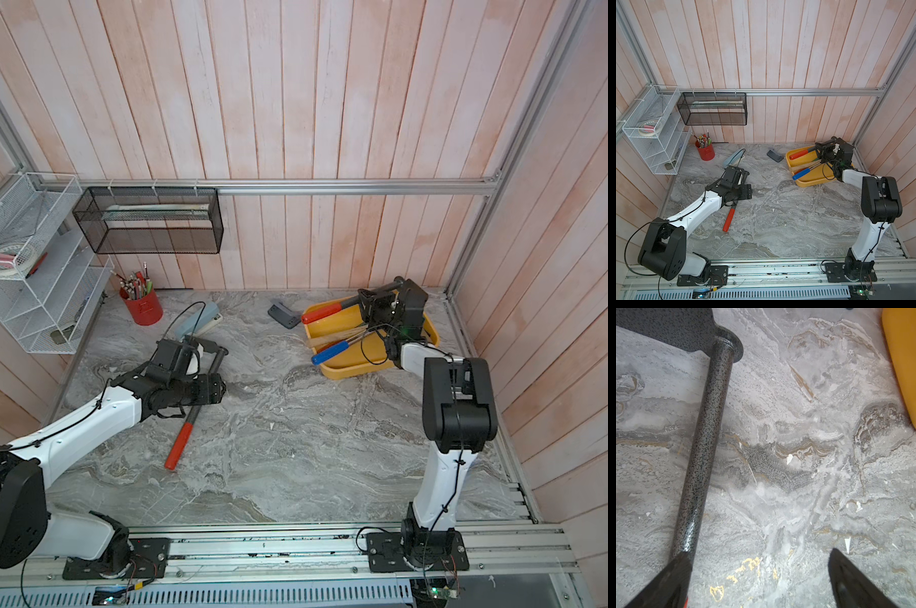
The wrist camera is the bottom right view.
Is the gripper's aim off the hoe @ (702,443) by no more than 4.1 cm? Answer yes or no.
No.
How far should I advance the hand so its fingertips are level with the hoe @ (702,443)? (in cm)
7.8 cm.
